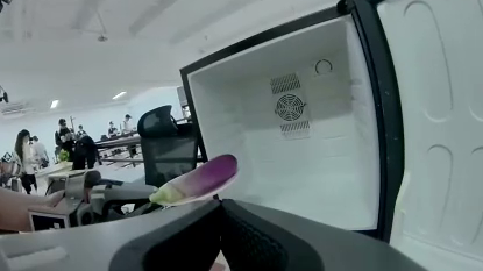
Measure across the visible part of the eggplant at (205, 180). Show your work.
Real size ~ 13.7 cm
Opposite edges: (159, 205), (238, 163)
Size in the image = sqrt((238 - 159)**2 + (205 - 163)**2) = 89 px
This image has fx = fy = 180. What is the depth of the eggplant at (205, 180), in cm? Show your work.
Distance = focal length * real size / size in the image = 180 * 13.7 / 89 = 27.7 cm
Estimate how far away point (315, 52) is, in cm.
40.3
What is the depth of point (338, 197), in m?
0.40
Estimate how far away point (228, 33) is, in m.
4.88
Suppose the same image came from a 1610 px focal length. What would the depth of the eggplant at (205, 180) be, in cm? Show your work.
Distance = focal length * real size / size in the image = 1610 * 13.7 / 89 = 247.8 cm
